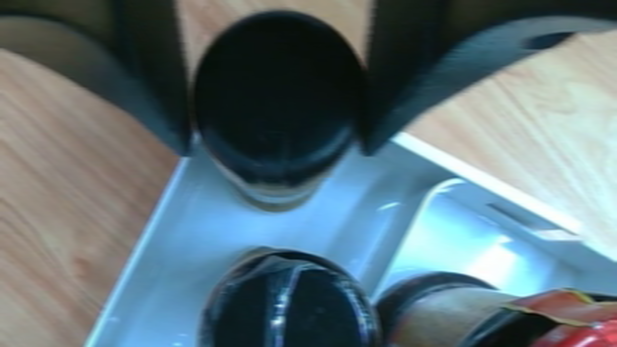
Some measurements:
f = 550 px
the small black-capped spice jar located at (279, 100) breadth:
38 millimeters
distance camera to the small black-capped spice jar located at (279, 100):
119 millimeters
